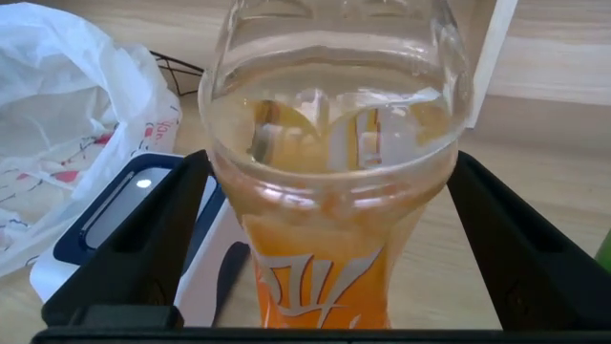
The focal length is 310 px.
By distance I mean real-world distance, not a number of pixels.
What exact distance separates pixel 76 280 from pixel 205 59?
52.0 cm

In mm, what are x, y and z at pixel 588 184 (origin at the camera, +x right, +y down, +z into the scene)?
(279, 13, 308)

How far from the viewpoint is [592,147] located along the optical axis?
0.353m

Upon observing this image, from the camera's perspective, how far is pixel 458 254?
0.795ft

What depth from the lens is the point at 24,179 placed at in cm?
33.5

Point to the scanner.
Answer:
[121,219]

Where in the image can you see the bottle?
(328, 191)

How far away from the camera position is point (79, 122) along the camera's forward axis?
42.2cm

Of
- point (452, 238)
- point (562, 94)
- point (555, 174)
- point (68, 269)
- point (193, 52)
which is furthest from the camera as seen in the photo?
point (193, 52)

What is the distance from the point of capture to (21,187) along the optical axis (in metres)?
0.322

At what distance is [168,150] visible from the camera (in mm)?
351

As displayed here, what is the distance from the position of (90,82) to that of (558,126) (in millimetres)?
591

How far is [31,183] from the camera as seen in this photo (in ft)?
1.068

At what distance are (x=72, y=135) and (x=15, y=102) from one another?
0.077 meters

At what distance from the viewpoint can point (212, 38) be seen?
1.647 feet

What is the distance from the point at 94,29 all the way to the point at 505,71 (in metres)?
0.490

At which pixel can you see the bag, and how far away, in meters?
(66, 114), 0.421 meters

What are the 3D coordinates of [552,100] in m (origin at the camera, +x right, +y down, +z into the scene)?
(0.326, -0.093, 0.413)

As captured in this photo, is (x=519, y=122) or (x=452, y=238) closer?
(x=452, y=238)

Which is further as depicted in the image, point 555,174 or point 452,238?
point 555,174
